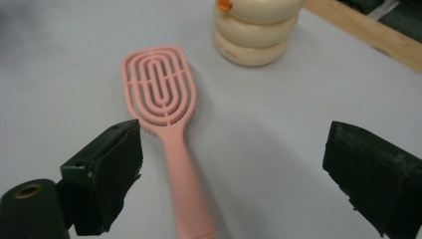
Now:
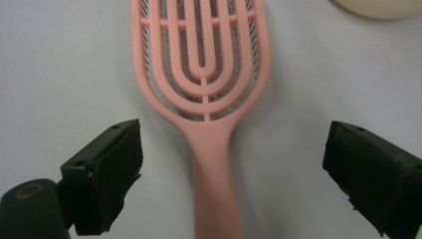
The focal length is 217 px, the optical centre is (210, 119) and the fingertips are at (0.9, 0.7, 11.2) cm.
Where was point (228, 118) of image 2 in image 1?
[180, 122]
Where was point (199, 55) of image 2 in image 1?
[160, 93]
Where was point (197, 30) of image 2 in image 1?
[157, 83]
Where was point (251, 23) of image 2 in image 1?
[183, 75]
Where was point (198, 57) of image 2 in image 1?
[159, 94]
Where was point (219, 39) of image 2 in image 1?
[169, 85]
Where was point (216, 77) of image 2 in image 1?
[170, 102]
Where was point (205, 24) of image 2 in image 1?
[161, 80]
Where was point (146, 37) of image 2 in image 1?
[131, 90]
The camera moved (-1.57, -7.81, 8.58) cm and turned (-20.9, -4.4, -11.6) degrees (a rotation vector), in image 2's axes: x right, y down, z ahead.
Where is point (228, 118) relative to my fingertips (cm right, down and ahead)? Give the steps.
Match in image 1: (180, 122)
Lens distortion: small
With the camera's turn undone = (180, 122) rotated by (20.9, 4.4, 11.6) degrees = (204, 35)
Parallax in y = 35 - 118 = -83 px
Pixels from centre = 35 - 119 = -84 px
Depth = (focal length * move down - pixels from centre * move ahead) / parallax = (217 * (-7.81) - (-84) * 8.58) / (-83) = (-1694.77 - (-720.72)) / (-83) = -974.05 / (-83) = 11.7 cm
Right of the camera = (x - centre x) * depth / focal length = (228 - 210) * 11.7 / 217 = 1.0 cm
Down from the camera = (y - centre y) * depth / focal length = (118 - 119) * 11.7 / 217 = -0.1 cm
Offset = (right, down, depth) - fingertips = (1.0, -0.1, 11.7) - (0.9, 0.7, 11.2) = (0.1, -0.8, 0.5) cm
Between the fingers? maybe
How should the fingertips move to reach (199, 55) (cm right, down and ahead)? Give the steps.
Match in image 1: (160, 93)
Lens distortion: small
With the camera's turn undone = (160, 93) rotated by (20.9, 4.4, 11.6) degrees = (188, -3)
Parallax in y = -3 - 55 = -58 px
Pixels from centre = -3 - 119 = -122 px
Depth = (focal length * move down - pixels from centre * move ahead) / parallax = (217 * (-7.81) - (-122) * 8.58) / (-58) = (-1694.77 - (-1046.76)) / (-58) = -648.01 / (-58) = 11.2 cm
Right of the camera = (x - centre x) * depth / focal length = (199 - 210) * 11.2 / 217 = -0.6 cm
Down from the camera = (y - centre y) * depth / focal length = (55 - 119) * 11.2 / 217 = -3.3 cm
Offset = (right, down, depth) - fingertips = (-0.6, -3.3, 11.2) - (0.9, 0.7, 11.2) = (-1.5, -4.0, 0.0) cm
Between the fingers? no
